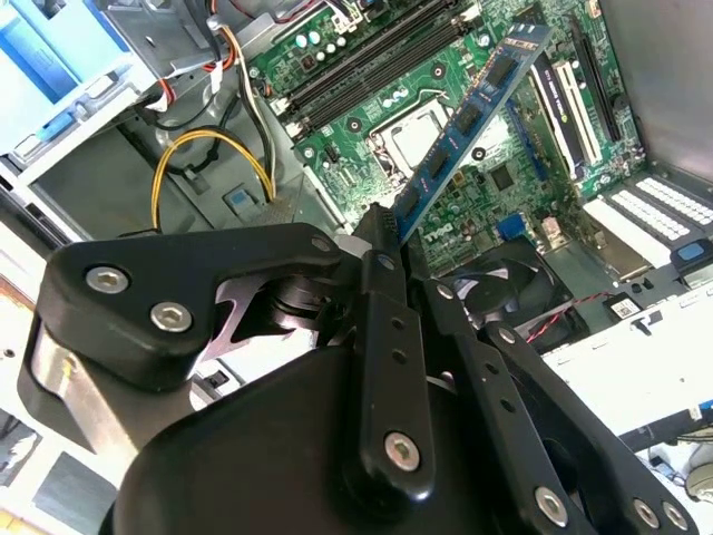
**Determine whether the surface at <645, 52> or the surface at <206, 55> is closer to the camera. Answer in a sentence.**
In the depth comparison of the surface at <645, 52> and the surface at <206, 55>, the closer one is the surface at <206, 55>.

**Quick one: the surface at <435, 74> or the surface at <535, 339>, which is farther out from the camera? Answer in a sentence.**
Of the two, the surface at <535, 339> and the surface at <435, 74>, the farther is the surface at <435, 74>.

**How far back from the lens is the surface at <323, 337>? Answer in a sentence.**
Along the camera's viewing axis, the surface at <323, 337> is 4.6in out.

**Camera-to-surface at <222, 216> range? Answer in a sentence.**
In this image, the depth of the surface at <222, 216> is roughly 15.6in.

**From the camera, how far is the surface at <127, 75>? Answer in a sentence.**
Relative to the camera, the surface at <127, 75> sits at a depth of 7.7in.

**Estimate the true distance between the surface at <222, 216> and the surface at <645, 52>. Answer in a sentence.**
Between the surface at <222, 216> and the surface at <645, 52>, the distance is 13.6in.

**If I drew a straight line from the surface at <535, 339> to the surface at <435, 74>, how long would it be? Answer in a sentence.**
A straight line from the surface at <535, 339> to the surface at <435, 74> would be 8.1in long.

